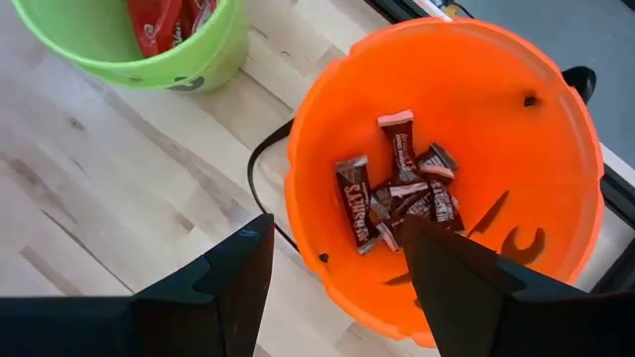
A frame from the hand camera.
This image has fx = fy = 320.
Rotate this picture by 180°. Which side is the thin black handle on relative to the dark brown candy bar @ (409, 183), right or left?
left

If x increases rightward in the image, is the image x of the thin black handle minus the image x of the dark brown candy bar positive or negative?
positive

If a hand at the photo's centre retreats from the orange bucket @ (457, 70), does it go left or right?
left

